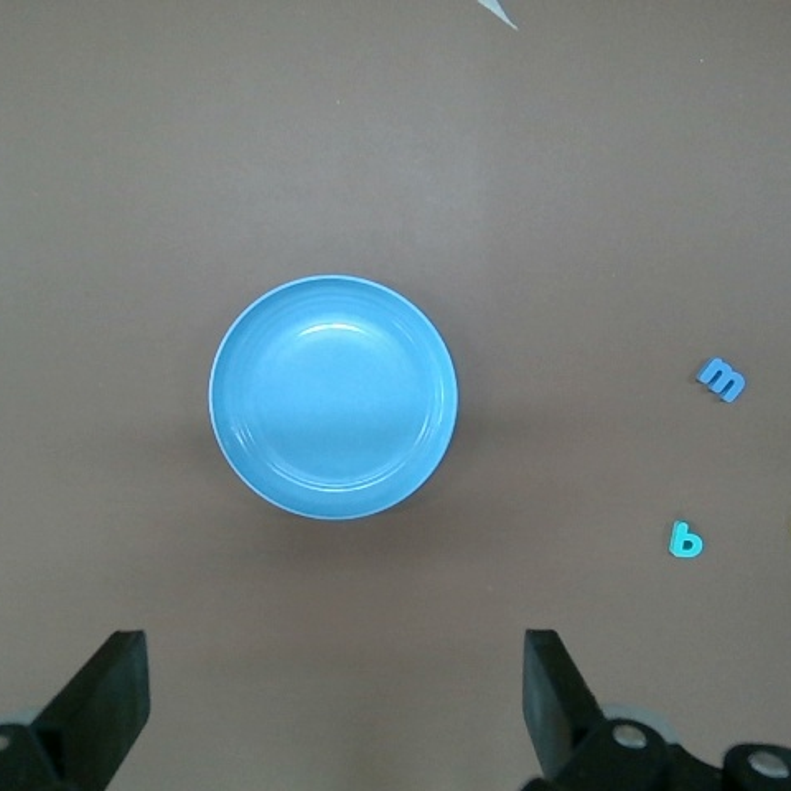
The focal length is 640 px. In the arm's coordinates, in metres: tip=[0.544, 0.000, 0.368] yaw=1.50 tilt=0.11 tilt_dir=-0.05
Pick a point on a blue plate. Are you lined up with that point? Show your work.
Blue plate: at (333, 379)
Spot straight below the gripper: (364, 389)
Error right in the picture ≈ -0.025 m
Error up in the picture ≈ 0.009 m
Picture right, in the arm's axes = (cos(yaw), sin(yaw)) = (cos(1.50), sin(1.50)) = (0.071, 0.997)
Picture up, in the arm's axes = (-sin(yaw), cos(yaw)) = (-0.997, 0.071)
Move = error right × picture right + error up × picture up = -0.025 × (0.071, 0.997) + 0.009 × (-0.997, 0.071) = (-0.011, -0.024) m
New position = tip + move = (0.544, 0.000) + (-0.011, -0.024) = (0.533, -0.024) m
Length of the move = √((-0.011)² + (-0.024)²) = 0.026 m
Lined up (within 0.02 m)? 0.026 ≥ 0.02, so no
